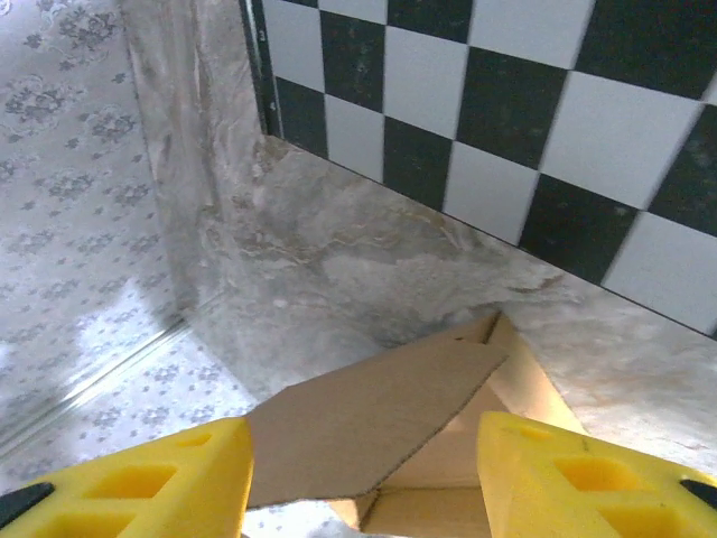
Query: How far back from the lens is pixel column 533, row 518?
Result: Pixel column 533, row 518 sits about 0.066m away.
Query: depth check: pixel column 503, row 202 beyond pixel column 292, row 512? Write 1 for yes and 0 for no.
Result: 0
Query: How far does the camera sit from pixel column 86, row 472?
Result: Its depth is about 0.068m.
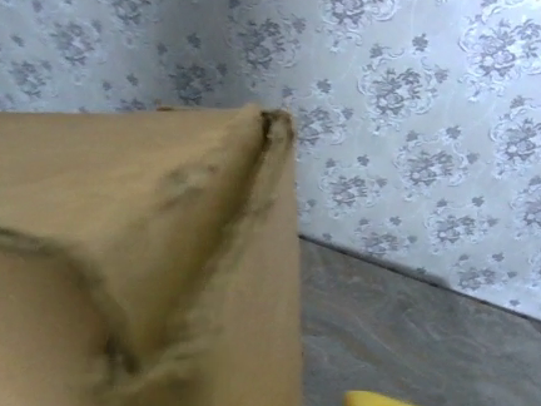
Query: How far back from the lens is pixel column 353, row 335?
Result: Pixel column 353, row 335 sits about 0.510m away.
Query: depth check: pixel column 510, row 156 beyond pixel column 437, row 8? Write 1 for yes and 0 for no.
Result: 1
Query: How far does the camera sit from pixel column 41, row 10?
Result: Its depth is about 0.447m.
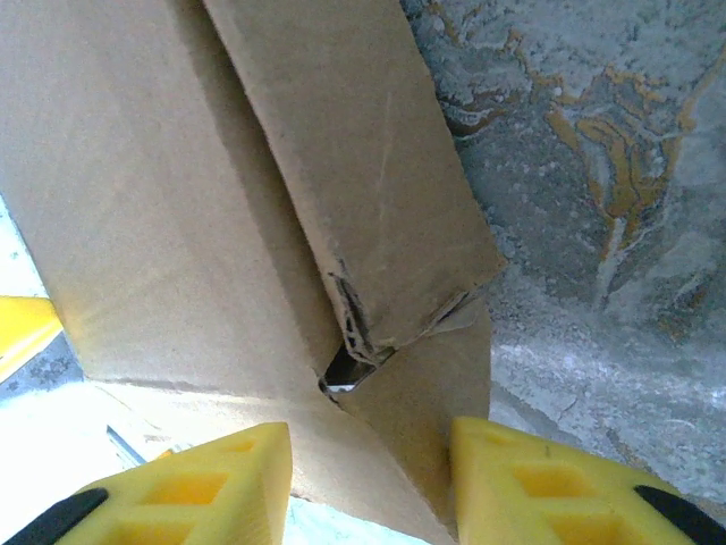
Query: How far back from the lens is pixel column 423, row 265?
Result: Pixel column 423, row 265 sits about 0.090m away.
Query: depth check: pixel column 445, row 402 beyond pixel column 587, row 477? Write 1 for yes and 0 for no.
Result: 1
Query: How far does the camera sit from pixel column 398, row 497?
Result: Its depth is about 0.096m.
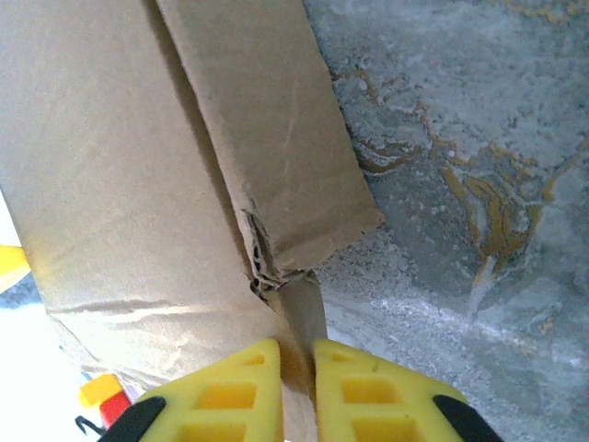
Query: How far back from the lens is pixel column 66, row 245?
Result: Pixel column 66, row 245 sits about 0.184m away.
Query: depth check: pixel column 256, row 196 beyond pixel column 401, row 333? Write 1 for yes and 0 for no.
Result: 0
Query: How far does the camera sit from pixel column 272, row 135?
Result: Its depth is about 0.082m.
